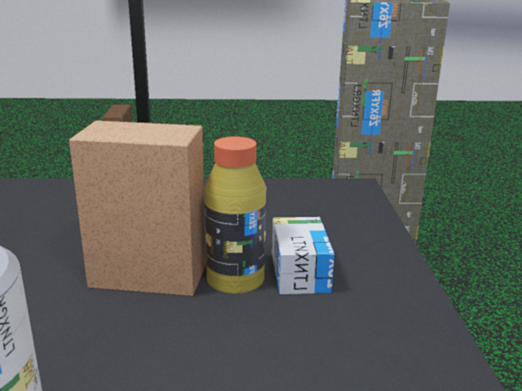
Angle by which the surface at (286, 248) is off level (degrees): 0
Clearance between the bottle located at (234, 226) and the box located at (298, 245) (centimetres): 1
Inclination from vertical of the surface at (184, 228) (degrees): 0
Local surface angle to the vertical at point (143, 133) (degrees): 90
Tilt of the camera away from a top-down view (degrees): 67
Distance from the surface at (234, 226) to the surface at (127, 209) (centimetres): 8
